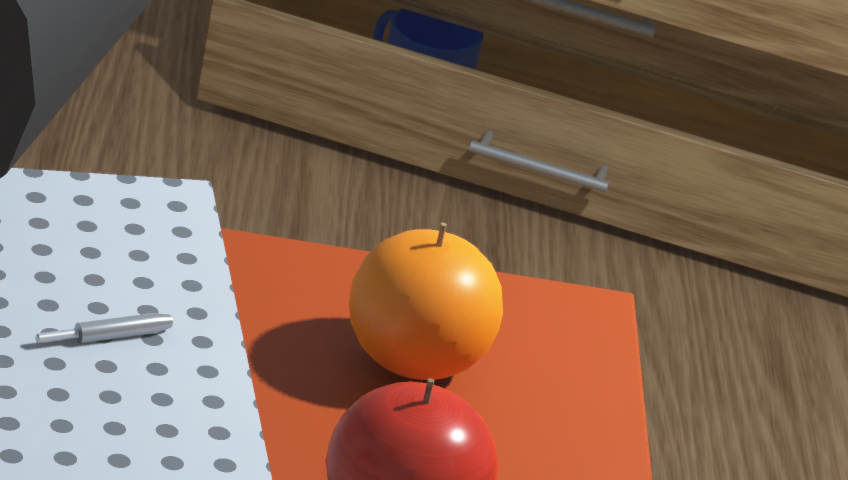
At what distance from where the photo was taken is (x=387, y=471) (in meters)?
1.082

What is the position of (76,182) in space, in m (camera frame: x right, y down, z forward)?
(-0.152, -0.025, 1.293)

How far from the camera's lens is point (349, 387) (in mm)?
1201

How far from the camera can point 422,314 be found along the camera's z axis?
1.179 metres

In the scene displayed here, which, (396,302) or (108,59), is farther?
(108,59)

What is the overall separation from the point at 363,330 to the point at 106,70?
1667mm

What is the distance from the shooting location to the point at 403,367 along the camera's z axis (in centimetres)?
119.4

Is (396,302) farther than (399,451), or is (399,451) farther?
(396,302)

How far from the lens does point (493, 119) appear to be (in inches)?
106.37

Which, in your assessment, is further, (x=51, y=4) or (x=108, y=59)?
(x=108, y=59)

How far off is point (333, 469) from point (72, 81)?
329 millimetres

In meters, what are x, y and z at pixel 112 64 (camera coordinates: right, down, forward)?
(-0.299, -0.169, 2.838)

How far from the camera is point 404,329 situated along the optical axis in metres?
1.181

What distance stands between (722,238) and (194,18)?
0.602 meters

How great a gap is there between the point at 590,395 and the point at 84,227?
228mm

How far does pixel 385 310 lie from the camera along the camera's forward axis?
1.183 metres

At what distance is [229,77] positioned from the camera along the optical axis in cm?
275.7
